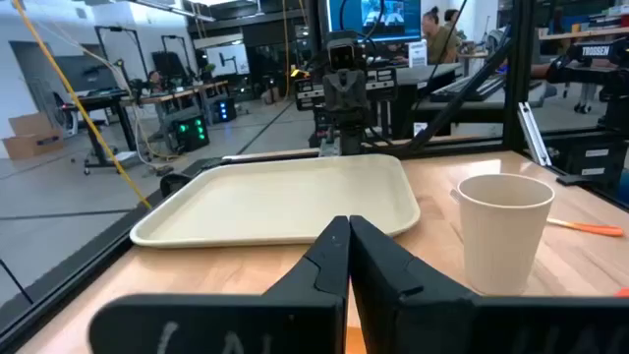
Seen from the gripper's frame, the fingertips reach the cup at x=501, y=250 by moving 0.164 meters right, 0.109 meters down and 0.162 meters forward.
